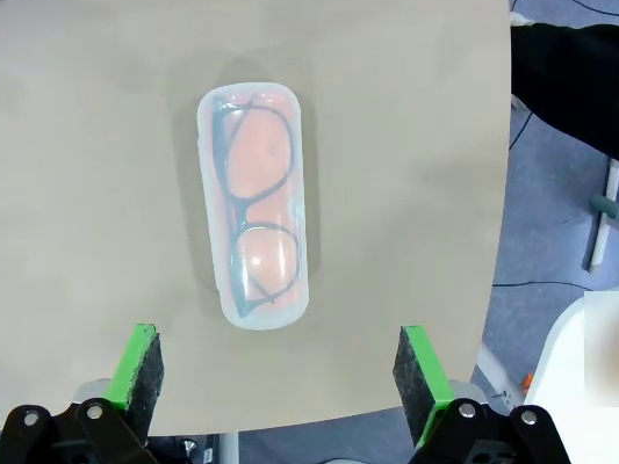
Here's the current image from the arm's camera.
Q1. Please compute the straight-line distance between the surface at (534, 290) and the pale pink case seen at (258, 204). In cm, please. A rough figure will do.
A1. 151 cm.

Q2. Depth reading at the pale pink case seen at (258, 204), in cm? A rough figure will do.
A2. 27 cm.

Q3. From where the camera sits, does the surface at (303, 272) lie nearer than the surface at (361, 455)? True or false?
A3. True.

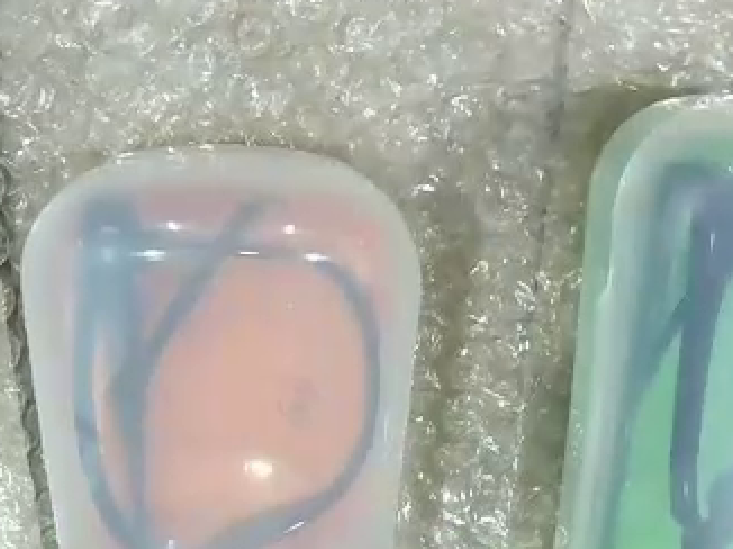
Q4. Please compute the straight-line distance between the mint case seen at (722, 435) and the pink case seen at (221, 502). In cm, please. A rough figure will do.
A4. 9 cm.

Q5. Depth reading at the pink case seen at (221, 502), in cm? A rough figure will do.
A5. 15 cm.

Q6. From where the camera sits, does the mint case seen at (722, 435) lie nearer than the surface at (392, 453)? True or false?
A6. True.

